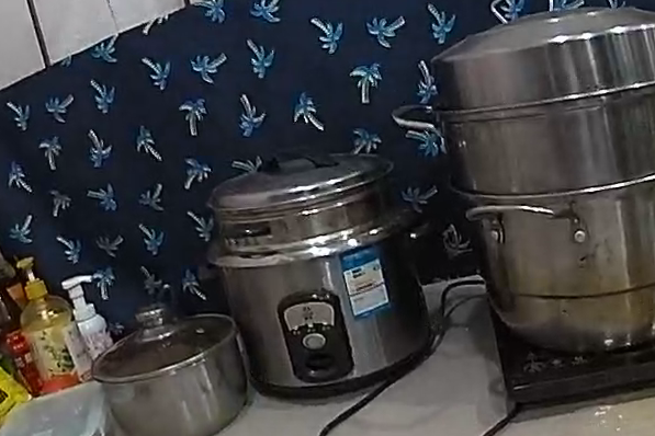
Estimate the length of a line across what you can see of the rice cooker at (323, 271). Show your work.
True size: about 22.9 cm
Opposite edges: (229, 305), (410, 241)
Size in the image = sqrt((410 - 229)^2 + (305 - 241)^2) = 192 px
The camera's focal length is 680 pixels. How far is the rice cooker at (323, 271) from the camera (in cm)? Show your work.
Depth = focal length * true size / size in the image = 680 * 22.9 / 192 = 81.1 cm
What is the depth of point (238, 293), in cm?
81.3
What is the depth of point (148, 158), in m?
1.067
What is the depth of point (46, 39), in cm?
112.9
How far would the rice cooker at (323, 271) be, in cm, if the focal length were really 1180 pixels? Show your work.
Depth = focal length * true size / size in the image = 1180 * 22.9 / 192 = 140.7 cm
